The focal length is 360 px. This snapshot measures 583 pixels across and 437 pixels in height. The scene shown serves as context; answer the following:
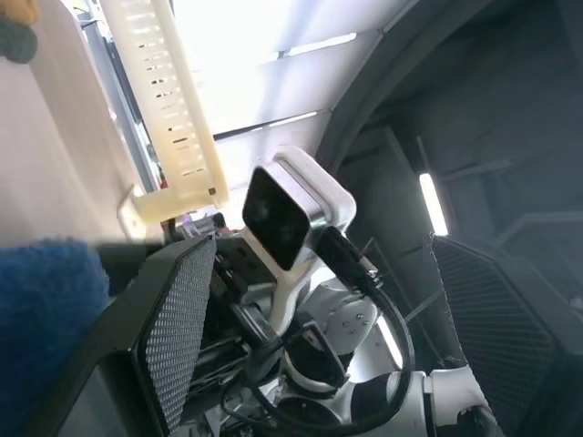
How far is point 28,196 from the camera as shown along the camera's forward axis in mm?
190

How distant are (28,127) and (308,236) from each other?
0.648 ft

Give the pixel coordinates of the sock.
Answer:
(46, 319)

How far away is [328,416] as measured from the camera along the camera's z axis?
0.272 meters

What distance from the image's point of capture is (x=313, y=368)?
258 millimetres

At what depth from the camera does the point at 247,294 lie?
0.534 ft

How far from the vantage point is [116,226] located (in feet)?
1.188

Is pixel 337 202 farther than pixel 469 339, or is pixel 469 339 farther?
pixel 337 202

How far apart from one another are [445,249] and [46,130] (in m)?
0.275

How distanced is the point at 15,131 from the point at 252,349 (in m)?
0.183

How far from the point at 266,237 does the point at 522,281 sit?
0.370 feet

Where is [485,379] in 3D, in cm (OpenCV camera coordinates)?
(4.3, 3.5, 7.9)

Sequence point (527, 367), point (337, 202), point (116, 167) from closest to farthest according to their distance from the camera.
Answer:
point (527, 367), point (337, 202), point (116, 167)

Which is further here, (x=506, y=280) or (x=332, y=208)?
(x=332, y=208)

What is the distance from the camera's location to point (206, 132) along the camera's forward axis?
0.310 metres

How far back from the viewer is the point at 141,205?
44.8cm

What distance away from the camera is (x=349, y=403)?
0.288 m

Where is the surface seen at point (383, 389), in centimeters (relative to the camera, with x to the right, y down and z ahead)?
(7.3, 13.3, 28.4)
